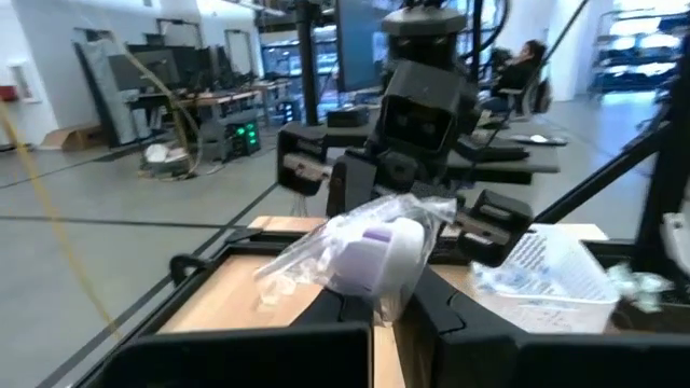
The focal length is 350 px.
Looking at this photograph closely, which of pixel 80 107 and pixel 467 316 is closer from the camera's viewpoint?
pixel 467 316

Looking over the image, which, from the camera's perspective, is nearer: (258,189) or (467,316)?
(467,316)

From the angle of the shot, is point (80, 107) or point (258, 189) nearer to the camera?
point (258, 189)

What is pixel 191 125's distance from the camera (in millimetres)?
4530

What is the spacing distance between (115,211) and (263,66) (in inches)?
127.37

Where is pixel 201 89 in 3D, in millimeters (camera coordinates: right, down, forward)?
(-2003, -1467, 4740)

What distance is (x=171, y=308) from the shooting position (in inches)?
20.70

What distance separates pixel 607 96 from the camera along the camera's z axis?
213.55 inches

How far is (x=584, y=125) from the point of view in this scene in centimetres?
464.5

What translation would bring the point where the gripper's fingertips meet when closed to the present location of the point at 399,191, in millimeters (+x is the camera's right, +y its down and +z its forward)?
(26, -23, 134)

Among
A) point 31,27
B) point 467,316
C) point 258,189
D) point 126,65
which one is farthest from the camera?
point 31,27

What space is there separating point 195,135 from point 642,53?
6454 mm

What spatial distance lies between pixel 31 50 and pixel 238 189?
3.82 meters

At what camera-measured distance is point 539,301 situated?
38.2 cm

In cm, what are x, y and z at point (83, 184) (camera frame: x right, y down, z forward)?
(-318.9, -15.2, 416.9)

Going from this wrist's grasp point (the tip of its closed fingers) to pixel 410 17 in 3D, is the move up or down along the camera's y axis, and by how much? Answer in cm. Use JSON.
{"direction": "up", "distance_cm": 15.0}

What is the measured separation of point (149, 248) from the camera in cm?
258.7

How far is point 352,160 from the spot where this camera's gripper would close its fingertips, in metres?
0.13

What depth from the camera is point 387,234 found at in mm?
83

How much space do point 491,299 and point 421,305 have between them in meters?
0.37

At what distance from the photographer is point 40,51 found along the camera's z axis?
4755 mm

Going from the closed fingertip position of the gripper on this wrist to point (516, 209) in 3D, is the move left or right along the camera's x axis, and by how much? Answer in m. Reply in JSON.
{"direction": "right", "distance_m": 0.098}

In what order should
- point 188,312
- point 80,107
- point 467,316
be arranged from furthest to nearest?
point 80,107, point 188,312, point 467,316

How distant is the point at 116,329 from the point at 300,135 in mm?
2043

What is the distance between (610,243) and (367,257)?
64.8 centimetres

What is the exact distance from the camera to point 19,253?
2.61 m

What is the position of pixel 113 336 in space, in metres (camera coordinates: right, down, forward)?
(-1.169, 0.696, 1.724)
